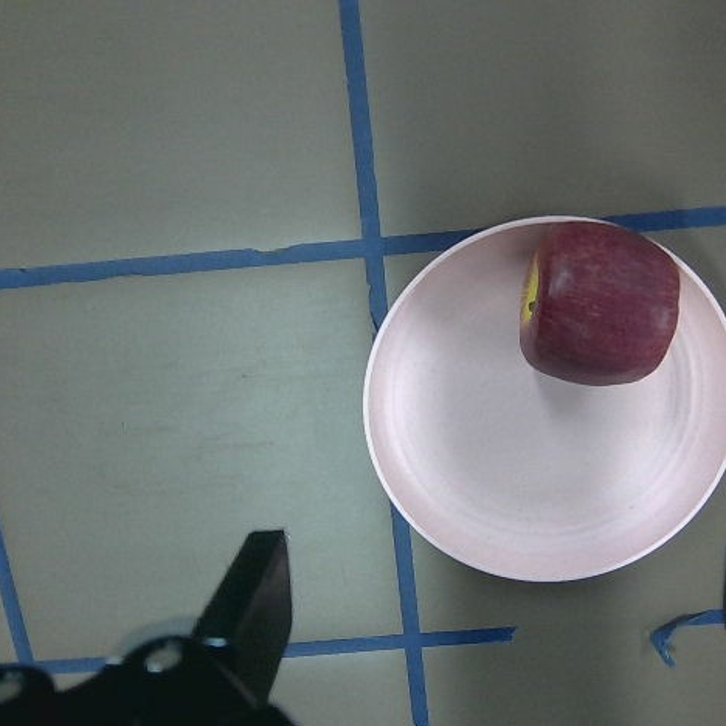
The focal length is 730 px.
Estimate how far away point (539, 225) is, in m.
0.359
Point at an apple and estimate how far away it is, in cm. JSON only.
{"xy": [601, 287], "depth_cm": 31.4}
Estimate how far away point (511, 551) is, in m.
0.410
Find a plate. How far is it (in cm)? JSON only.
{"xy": [539, 477], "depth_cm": 41.3}
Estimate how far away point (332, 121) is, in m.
0.371
